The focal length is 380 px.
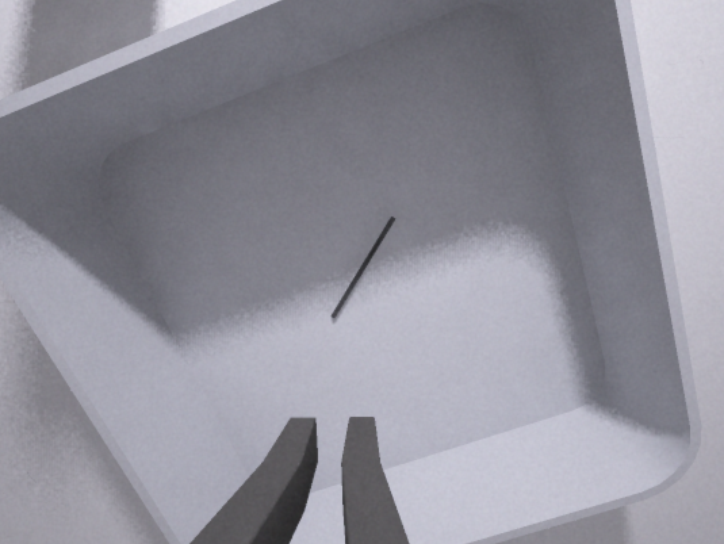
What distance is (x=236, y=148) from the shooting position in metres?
0.23

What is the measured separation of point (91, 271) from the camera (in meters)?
0.21

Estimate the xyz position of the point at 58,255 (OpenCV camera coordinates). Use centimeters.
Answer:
(-14.6, -0.8, 19.7)

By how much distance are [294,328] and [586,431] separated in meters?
0.20

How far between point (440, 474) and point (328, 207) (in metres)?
0.19

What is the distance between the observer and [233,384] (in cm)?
25.8

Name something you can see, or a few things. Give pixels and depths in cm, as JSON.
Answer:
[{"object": "bin", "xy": [271, 202], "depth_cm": 23.2}]

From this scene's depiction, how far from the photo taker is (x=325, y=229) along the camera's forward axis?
0.766ft

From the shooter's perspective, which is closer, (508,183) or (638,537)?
(508,183)

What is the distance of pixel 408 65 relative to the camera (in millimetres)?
213

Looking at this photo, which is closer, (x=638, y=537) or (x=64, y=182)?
(x=64, y=182)

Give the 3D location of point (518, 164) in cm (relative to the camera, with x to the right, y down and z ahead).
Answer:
(9.2, -6.2, 21.9)

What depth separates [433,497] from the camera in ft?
0.74

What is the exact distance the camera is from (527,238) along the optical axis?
0.23m

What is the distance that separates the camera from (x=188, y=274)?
24.4 cm

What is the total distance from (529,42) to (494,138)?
0.168 feet

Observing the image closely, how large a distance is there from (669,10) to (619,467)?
9.87 inches
